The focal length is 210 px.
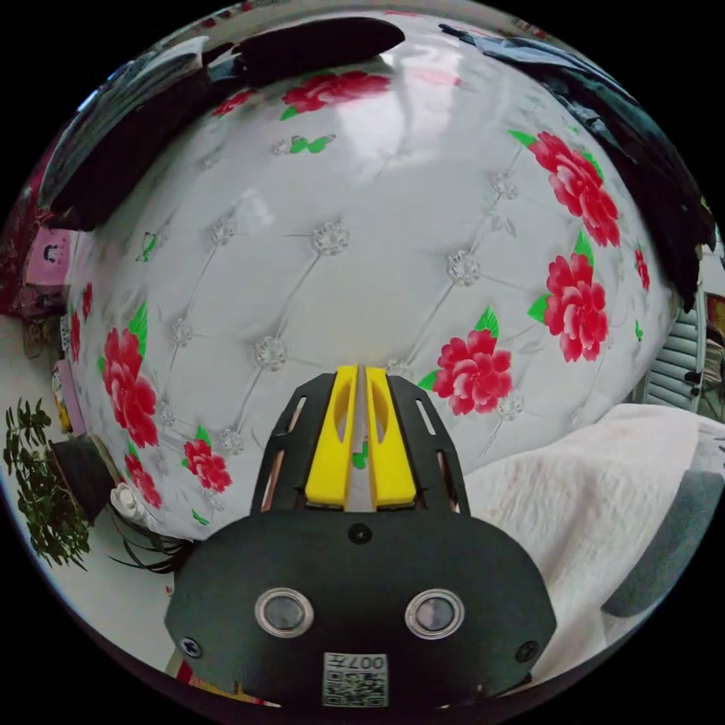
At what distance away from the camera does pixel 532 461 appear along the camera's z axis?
20.6cm

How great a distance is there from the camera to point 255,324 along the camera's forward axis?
195mm

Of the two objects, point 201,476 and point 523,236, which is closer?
point 523,236

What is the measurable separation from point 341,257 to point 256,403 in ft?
0.569

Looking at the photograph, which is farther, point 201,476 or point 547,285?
point 201,476

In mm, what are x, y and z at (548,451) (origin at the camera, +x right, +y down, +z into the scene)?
(239, 106, 203)

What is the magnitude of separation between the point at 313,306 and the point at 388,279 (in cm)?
7.4

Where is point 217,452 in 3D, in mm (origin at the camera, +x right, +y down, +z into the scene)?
(-195, 109, 226)

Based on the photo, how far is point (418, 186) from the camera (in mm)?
163

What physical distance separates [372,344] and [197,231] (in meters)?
0.259

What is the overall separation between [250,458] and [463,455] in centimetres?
24.8

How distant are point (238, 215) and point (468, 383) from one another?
30.8 centimetres

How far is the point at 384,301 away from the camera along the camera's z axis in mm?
188

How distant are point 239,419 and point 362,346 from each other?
16.4 cm

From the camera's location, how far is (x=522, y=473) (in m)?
0.207

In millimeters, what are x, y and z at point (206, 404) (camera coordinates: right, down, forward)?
(-195, 42, 214)

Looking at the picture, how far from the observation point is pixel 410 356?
195 mm

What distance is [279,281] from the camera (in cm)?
18.7

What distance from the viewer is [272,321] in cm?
19.4

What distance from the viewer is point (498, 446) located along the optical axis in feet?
0.668
